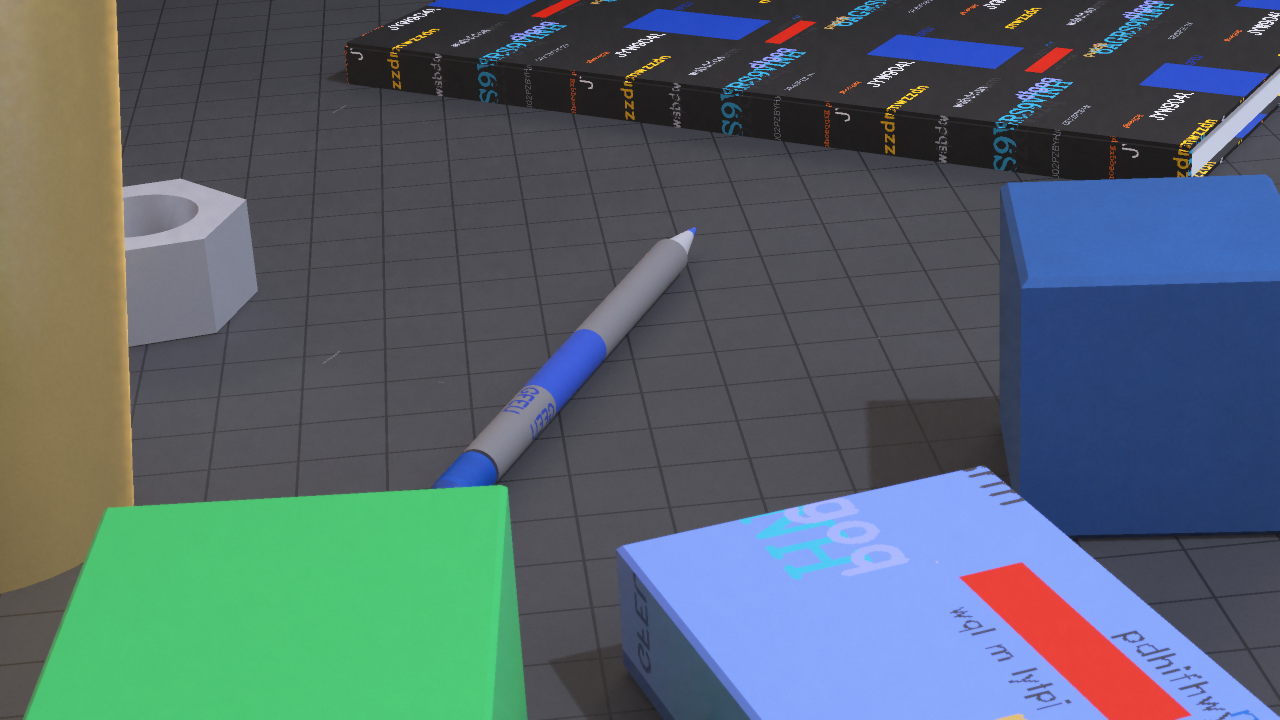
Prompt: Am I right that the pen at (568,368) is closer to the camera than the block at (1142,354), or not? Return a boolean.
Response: False

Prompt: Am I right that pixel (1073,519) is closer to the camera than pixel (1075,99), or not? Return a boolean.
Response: True

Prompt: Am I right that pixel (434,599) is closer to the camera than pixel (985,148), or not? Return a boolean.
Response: True

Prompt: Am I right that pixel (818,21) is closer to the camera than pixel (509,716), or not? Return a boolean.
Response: False

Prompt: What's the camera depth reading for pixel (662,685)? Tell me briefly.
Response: Looks like 35.5 cm.

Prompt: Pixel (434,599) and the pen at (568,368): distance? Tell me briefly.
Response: Close to 15.6 cm.

